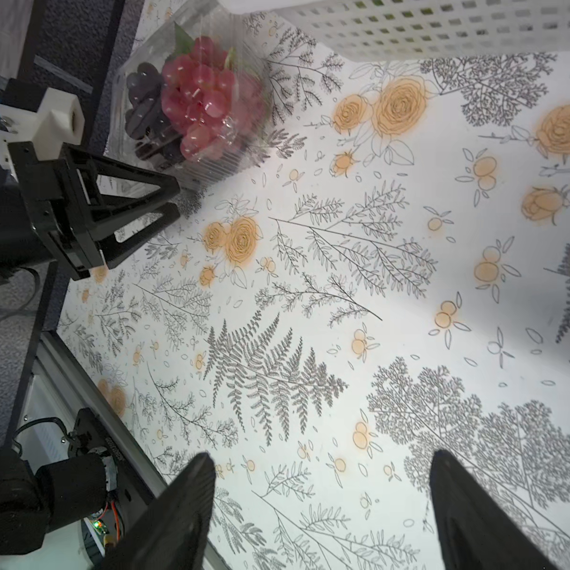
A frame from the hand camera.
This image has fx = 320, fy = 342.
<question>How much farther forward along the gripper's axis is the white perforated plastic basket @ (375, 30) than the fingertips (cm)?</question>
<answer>About 18.0 cm.</answer>
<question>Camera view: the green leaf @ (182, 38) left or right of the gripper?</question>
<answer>Left for the green leaf @ (182, 38).</answer>
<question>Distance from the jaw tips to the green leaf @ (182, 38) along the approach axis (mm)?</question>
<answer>Estimated 283 mm.</answer>
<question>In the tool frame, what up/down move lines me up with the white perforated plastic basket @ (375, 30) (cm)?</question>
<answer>Move 13.2 cm up.</answer>
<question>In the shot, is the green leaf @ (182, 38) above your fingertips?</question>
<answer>Yes.</answer>
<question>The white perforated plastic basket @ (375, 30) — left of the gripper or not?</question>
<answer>no</answer>
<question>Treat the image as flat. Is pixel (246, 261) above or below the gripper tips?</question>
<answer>In the image, pixel (246, 261) is above the gripper tips.</answer>
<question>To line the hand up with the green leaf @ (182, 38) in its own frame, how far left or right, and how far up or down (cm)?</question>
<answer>It's 12.3 cm left and 14.6 cm up in the gripper's frame.</answer>
